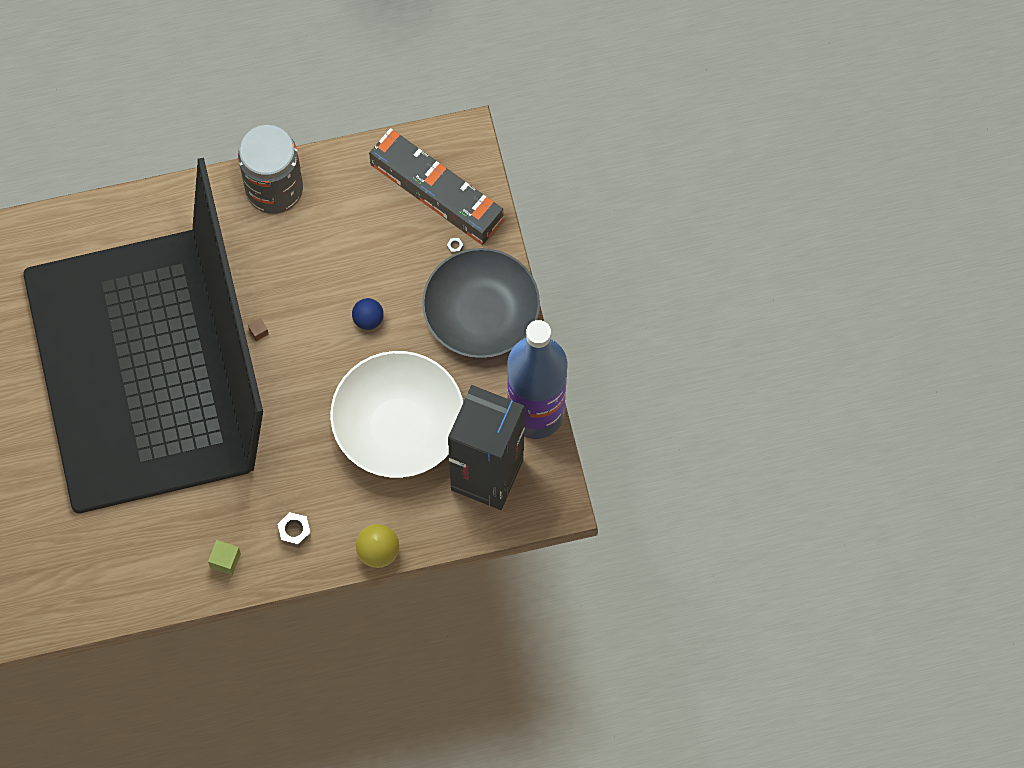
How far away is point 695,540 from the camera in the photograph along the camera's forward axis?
4248 millimetres

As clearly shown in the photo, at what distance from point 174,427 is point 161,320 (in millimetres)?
153

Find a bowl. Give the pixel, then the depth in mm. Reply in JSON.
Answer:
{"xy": [395, 413], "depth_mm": 3605}

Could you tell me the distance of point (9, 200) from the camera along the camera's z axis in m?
4.44

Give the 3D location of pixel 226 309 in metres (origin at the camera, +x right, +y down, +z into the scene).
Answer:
(-0.366, -0.095, 3.476)

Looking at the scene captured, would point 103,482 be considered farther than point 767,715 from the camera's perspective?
No

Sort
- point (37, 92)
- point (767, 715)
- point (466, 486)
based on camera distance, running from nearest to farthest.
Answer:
point (466, 486) → point (767, 715) → point (37, 92)

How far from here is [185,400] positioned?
360.1 centimetres

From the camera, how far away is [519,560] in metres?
4.24

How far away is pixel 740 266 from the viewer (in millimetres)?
4404

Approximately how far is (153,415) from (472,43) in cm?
119.8

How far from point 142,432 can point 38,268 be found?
279 mm

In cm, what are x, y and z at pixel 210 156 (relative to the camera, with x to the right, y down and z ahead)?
(-49.7, -37.5, 446.7)

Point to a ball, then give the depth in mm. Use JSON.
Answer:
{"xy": [367, 314], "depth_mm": 3612}

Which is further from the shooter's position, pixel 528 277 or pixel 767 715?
pixel 767 715

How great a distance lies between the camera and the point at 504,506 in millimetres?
3566

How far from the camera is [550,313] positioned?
4376mm

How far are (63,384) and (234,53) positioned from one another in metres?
1.08

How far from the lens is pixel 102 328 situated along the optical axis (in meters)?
3.63
